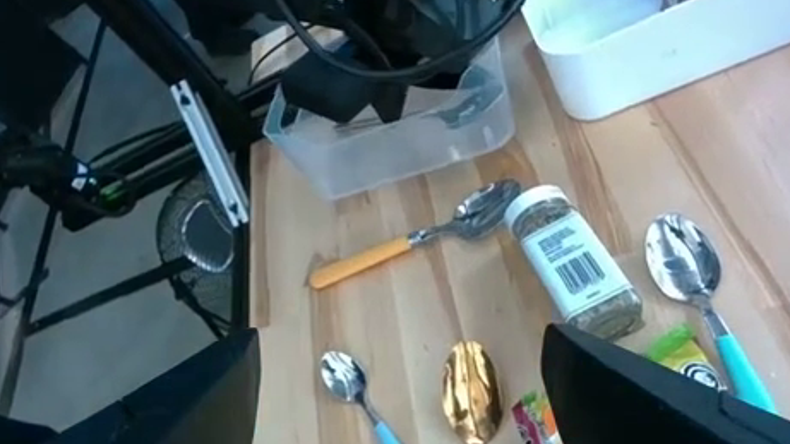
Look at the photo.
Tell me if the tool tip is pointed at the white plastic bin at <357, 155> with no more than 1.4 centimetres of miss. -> No.
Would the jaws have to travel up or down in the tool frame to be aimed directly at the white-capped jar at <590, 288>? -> Shift down.
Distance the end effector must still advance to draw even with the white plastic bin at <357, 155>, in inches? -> Roughly 14.7 inches ahead of the tips.
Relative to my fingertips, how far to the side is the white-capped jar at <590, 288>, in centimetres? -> 12.6 centimetres to the right.
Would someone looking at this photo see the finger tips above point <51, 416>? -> Yes.
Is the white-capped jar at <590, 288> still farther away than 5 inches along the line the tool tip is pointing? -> Yes.
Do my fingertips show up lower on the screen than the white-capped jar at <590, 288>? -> Yes.
